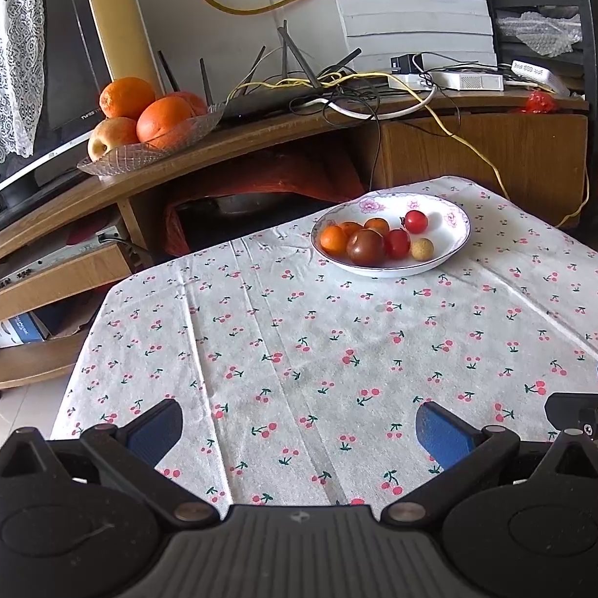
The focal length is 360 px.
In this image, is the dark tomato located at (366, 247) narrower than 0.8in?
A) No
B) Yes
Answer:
A
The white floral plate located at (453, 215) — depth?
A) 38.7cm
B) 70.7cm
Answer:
A
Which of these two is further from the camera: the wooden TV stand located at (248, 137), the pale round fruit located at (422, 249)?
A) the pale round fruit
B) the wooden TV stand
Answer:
B
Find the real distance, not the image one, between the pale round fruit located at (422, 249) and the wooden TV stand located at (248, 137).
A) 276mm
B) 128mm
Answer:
A
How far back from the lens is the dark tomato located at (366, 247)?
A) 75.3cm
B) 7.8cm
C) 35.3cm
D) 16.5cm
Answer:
C
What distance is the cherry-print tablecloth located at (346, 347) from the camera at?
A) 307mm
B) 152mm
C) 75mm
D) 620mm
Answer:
A
